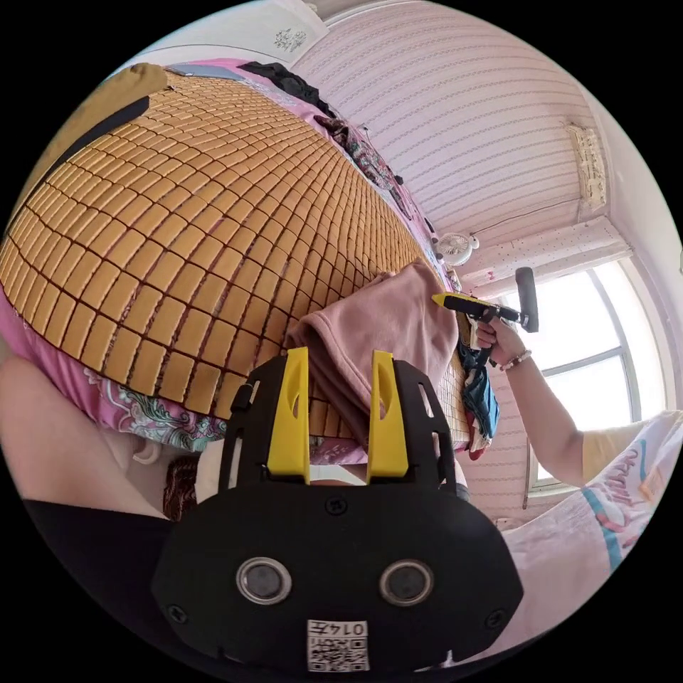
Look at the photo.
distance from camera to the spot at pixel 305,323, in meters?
Roughly 0.179 metres
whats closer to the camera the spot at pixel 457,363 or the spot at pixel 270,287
The spot at pixel 270,287
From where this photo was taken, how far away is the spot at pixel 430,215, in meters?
Roughly 1.484 metres
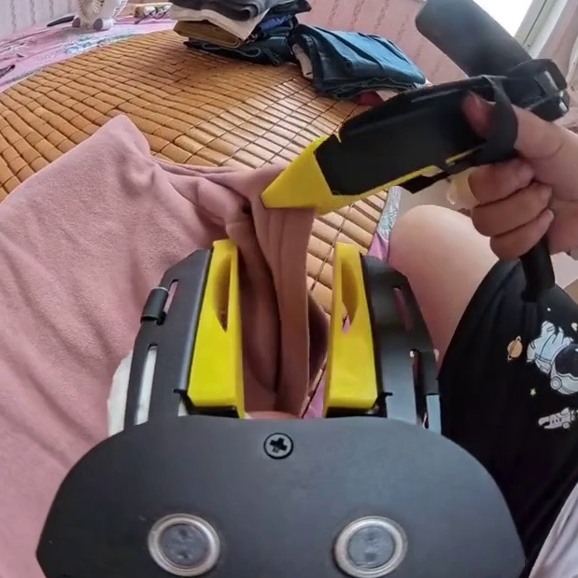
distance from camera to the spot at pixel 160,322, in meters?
Roughly 0.083 metres
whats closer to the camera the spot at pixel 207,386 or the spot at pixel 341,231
The spot at pixel 207,386
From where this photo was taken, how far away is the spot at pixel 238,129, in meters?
Roughly 0.289 metres
